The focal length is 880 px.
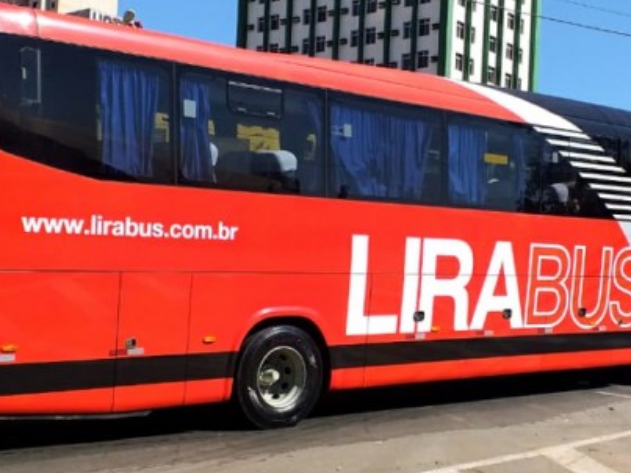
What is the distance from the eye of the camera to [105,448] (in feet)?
23.9

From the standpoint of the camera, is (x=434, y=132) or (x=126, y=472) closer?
(x=126, y=472)

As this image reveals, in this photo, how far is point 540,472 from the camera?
7102 millimetres

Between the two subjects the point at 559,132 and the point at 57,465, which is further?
the point at 559,132

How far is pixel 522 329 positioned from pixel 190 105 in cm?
501

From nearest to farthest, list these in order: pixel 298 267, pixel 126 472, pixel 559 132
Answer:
pixel 126 472 → pixel 298 267 → pixel 559 132

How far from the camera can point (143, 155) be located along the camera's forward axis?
23.6ft

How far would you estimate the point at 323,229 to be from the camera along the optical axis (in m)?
8.42

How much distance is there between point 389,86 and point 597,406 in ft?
15.0

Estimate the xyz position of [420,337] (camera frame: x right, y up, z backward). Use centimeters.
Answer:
(110, -106, -930)

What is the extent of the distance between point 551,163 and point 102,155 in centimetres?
581

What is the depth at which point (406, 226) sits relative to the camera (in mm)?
9087

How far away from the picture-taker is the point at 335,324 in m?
8.55

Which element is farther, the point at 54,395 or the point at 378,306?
the point at 378,306

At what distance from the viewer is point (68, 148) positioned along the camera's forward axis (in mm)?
6743

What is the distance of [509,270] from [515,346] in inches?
36.7

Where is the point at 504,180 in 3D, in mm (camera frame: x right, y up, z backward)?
(2152, 633, -10078)

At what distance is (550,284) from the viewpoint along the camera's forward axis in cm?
1066

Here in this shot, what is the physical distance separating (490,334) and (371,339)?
5.99 ft

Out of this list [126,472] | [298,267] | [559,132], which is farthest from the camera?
[559,132]

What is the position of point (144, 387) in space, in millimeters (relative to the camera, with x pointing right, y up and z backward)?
(-1393, -1232, -7187)

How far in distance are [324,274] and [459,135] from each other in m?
2.38

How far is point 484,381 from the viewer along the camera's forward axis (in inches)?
475
